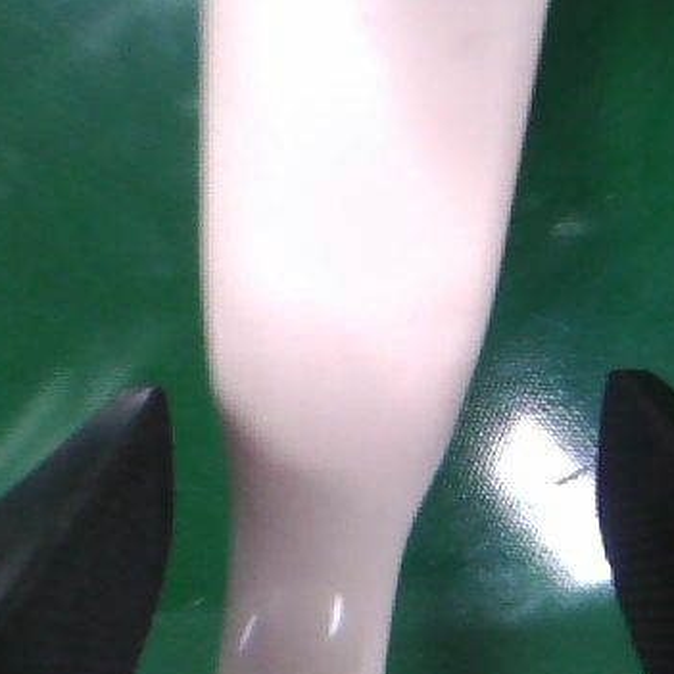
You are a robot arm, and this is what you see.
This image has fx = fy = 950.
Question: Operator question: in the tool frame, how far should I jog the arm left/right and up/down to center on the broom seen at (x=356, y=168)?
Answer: 0.3 centimetres left and 3.6 centimetres up

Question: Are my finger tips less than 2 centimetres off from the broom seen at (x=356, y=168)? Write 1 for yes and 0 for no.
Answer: 0

